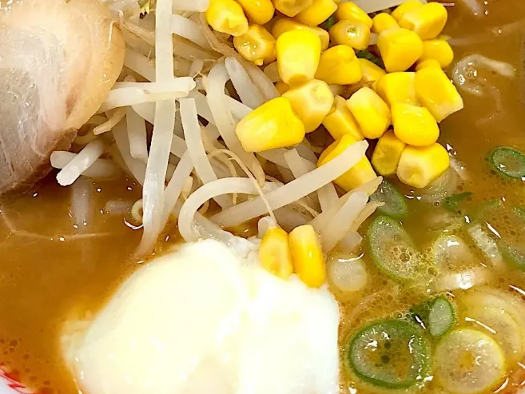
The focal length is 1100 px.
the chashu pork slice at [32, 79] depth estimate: 294 millimetres
